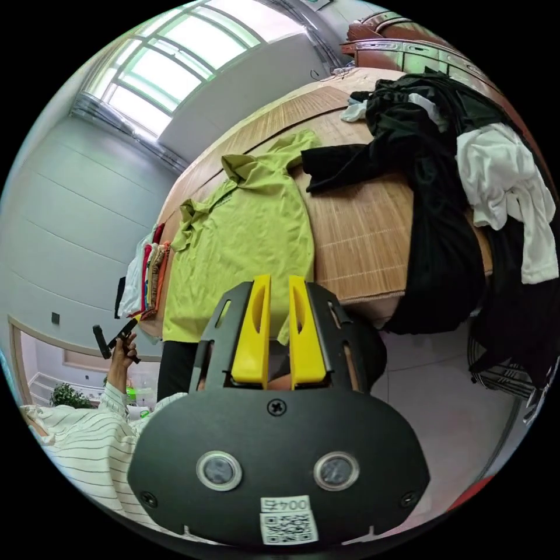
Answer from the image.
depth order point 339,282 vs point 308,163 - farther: Point 308,163.
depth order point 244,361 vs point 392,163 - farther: Point 392,163.
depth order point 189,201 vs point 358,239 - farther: Point 189,201.
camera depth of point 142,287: 0.613 meters.
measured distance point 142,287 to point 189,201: 0.460 meters.
